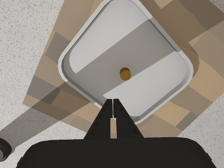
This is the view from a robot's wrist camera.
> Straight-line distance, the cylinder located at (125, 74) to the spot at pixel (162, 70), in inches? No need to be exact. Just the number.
4
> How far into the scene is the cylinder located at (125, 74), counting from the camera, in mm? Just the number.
303
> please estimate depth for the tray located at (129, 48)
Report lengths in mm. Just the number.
303
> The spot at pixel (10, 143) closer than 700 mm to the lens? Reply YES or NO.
YES.
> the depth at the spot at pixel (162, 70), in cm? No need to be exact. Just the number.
32
